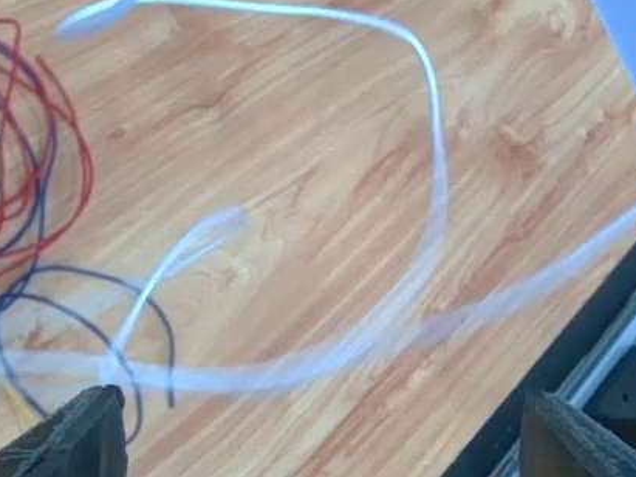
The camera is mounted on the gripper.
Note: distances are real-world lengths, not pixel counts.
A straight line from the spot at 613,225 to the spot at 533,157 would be 9.1 cm long.
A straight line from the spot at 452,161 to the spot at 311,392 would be 18.6 cm long.
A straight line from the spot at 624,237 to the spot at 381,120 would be 23.4 cm long.
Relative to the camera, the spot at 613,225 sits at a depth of 72.4 cm.
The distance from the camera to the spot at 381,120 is 60.4 cm.
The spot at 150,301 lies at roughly 48.7 cm from the camera.
